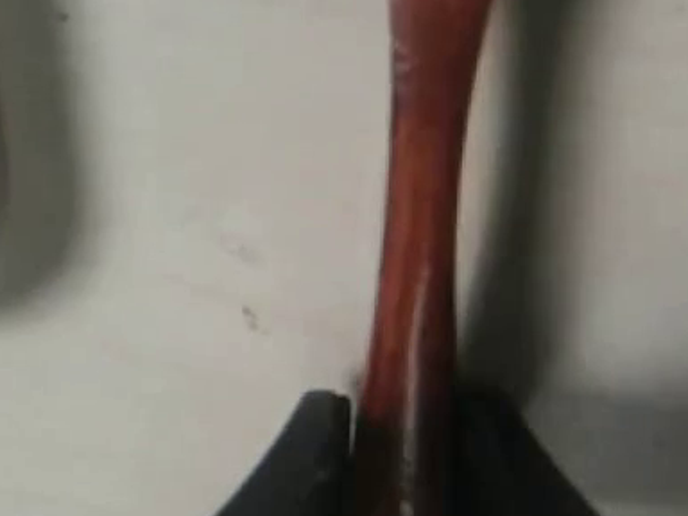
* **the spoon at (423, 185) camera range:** 3.5 in
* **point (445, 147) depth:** 3.4 in
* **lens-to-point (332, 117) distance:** 3.8 in
